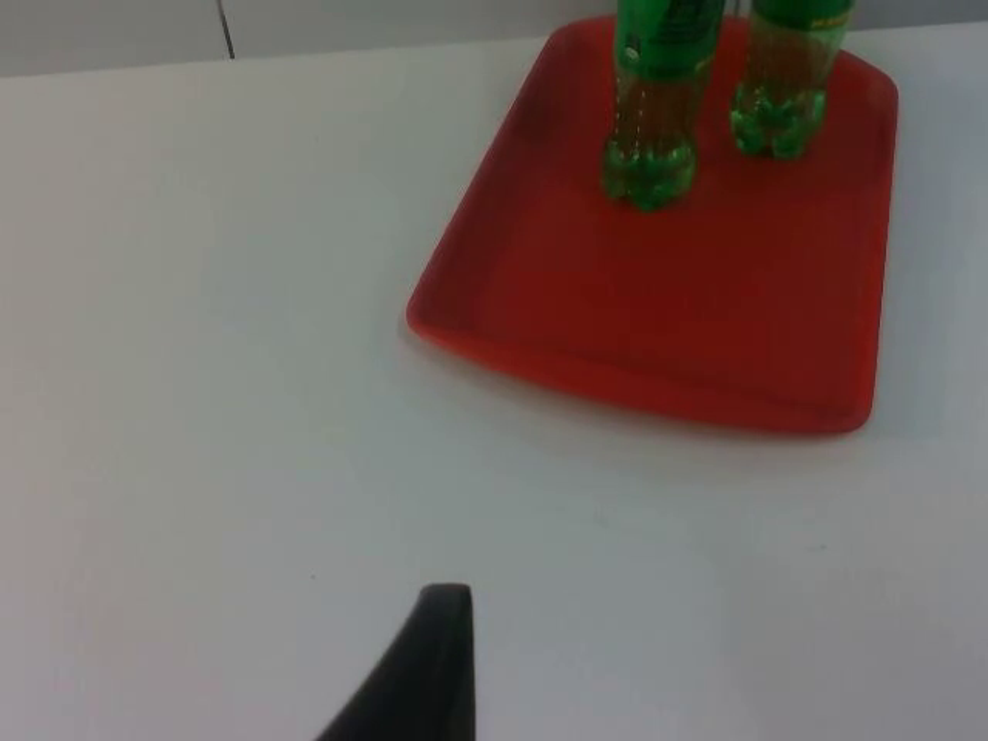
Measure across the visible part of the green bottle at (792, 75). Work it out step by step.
Physical span ≈ 5.1 cm
Opposite edges: (747, 65), (825, 82)
Apparent span = √((825 − 747)² + (82 − 65)²) = 80 px
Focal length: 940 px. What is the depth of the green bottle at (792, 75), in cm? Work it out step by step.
Distance = focal length × physical span ÷ apparent span = 940 × 5.1 ÷ 80 = 59.9 cm
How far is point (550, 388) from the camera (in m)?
0.518
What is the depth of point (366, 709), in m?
0.086
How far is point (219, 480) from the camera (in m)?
0.477
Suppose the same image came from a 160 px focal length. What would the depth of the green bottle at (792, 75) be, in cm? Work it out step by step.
Distance = focal length × physical span ÷ apparent span = 160 × 5.1 ÷ 80 = 10.2 cm
